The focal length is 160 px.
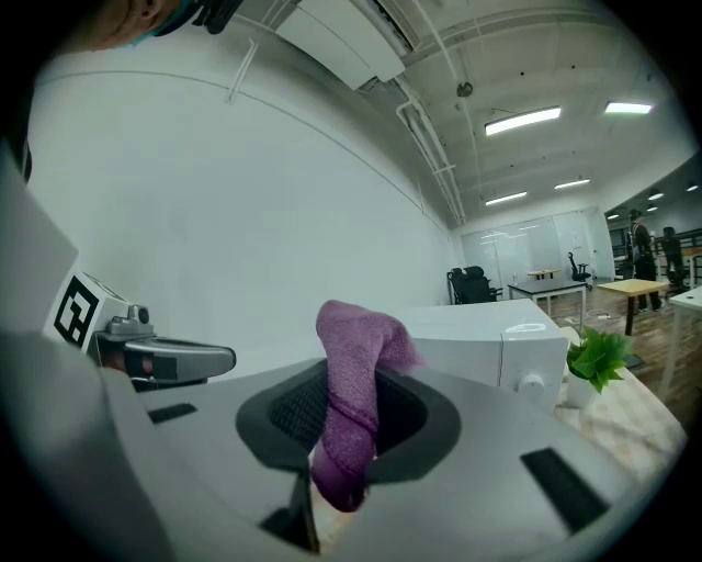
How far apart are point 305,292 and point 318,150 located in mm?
859

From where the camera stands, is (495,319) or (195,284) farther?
(195,284)

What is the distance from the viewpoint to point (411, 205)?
2015 millimetres

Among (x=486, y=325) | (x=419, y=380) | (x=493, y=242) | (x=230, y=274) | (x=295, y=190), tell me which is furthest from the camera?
(x=493, y=242)

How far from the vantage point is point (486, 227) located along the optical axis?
400.2 centimetres

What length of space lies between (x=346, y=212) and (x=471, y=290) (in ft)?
6.31

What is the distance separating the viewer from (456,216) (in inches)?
158.81

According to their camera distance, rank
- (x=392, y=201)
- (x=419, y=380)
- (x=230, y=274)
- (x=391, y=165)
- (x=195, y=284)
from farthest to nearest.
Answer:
1. (x=391, y=165)
2. (x=392, y=201)
3. (x=230, y=274)
4. (x=195, y=284)
5. (x=419, y=380)

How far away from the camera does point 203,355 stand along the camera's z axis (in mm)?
110

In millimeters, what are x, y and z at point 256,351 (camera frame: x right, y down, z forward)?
(-315, 244, 485)

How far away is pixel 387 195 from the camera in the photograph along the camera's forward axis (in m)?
1.50

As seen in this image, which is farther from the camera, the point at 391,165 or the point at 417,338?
the point at 391,165

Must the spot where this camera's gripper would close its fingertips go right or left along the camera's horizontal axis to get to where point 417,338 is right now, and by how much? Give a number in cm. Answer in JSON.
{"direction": "right", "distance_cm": 12.4}

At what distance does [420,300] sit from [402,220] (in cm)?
88.5

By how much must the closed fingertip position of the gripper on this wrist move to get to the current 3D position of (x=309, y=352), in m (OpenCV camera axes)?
(-0.160, 0.251, 0.532)

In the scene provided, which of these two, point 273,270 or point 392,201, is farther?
point 392,201

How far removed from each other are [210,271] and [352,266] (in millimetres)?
685

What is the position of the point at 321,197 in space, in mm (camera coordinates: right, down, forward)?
(-153, -440, 830)

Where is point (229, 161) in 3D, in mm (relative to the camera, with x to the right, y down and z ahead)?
(-465, -452, 475)

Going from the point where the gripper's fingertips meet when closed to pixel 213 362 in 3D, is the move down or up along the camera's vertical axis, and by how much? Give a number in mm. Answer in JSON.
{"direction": "down", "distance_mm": 24}

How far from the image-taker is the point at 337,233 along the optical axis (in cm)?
87.9

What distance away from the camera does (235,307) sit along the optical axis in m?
0.46

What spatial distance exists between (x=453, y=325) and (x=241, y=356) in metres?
0.59

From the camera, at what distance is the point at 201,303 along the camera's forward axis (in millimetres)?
387

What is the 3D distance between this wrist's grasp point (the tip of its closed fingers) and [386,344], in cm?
3.3

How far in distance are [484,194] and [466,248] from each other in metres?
1.69

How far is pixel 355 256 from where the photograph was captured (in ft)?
3.19
